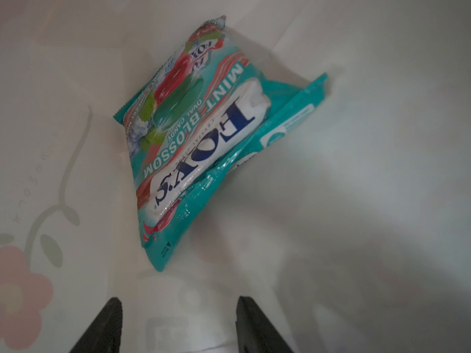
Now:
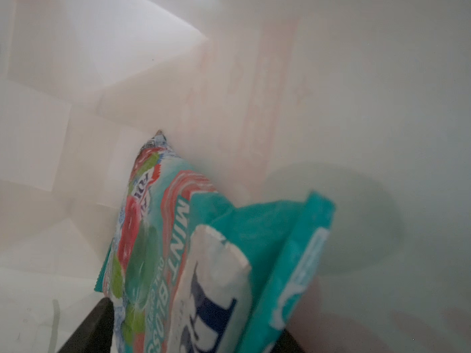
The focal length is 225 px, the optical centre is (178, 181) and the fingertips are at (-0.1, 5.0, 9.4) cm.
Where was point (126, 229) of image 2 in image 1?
[170, 77]
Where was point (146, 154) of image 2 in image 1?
[209, 28]
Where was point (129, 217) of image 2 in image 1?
[177, 69]
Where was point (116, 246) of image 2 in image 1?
[154, 87]
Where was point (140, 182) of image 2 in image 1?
[201, 46]
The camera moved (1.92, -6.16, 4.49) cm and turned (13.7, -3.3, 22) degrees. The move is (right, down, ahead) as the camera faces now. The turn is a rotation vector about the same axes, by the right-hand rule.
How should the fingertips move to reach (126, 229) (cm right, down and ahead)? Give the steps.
Match in image 1: (170, 77)
Lens distortion: small, but non-square pixels can throw off triangulation
Depth by eye: about 13.1 cm
Right of the camera: about -3.0 cm
Down from the camera: about 2.6 cm
From the fingertips = (right, down, depth) - fingertips = (-3.0, 2.6, 13.1) - (-0.1, 5.0, 9.4) = (-2.9, -2.4, 3.7) cm
Between the fingers? no
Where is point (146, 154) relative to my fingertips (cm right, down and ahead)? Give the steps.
Match in image 1: (209, 28)
Lens distortion: small, but non-square pixels can throw off triangulation
Depth by eye: about 14.6 cm
Right of the camera: about -2.1 cm
Down from the camera: about -1.6 cm
From the fingertips = (right, down, depth) - fingertips = (-2.1, -1.6, 14.6) - (-0.1, 5.0, 9.4) = (-2.0, -6.6, 5.2) cm
Between the fingers? no
